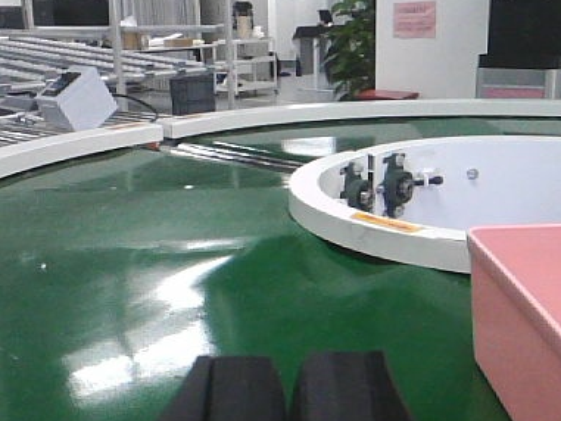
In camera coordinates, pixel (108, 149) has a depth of 1336 millimetres.
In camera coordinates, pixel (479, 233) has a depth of 520 millimetres.
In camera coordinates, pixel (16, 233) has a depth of 856 millimetres.
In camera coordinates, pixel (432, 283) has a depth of 678 millimetres.
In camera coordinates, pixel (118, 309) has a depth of 631 millimetres.
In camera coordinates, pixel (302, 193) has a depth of 863 millimetres.
